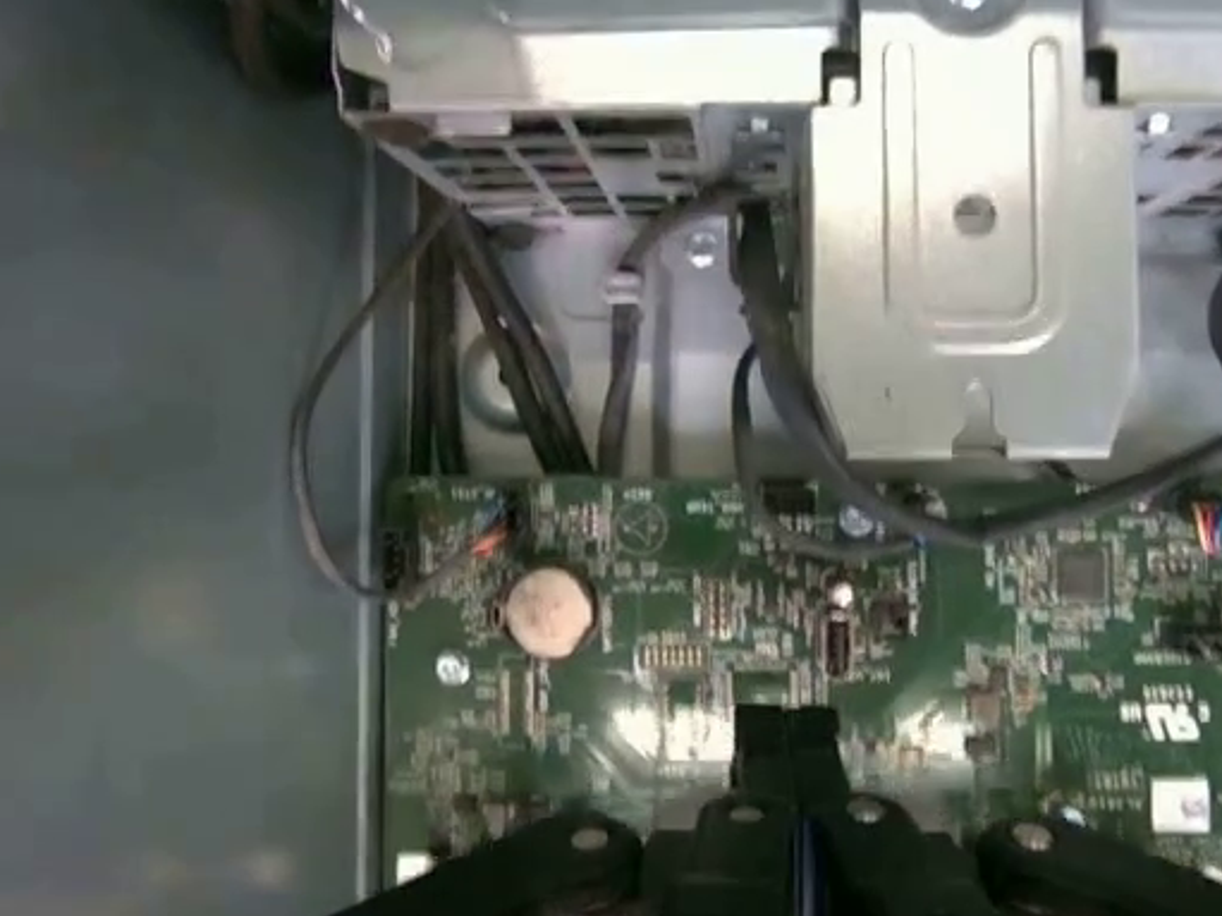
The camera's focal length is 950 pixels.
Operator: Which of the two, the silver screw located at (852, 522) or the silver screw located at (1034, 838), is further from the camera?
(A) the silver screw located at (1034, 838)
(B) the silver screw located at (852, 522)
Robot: (B) the silver screw located at (852, 522)
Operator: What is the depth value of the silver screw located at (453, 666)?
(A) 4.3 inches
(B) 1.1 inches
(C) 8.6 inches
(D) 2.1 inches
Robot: (C) 8.6 inches
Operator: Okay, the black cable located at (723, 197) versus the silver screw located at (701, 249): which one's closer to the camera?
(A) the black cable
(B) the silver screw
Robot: (A) the black cable
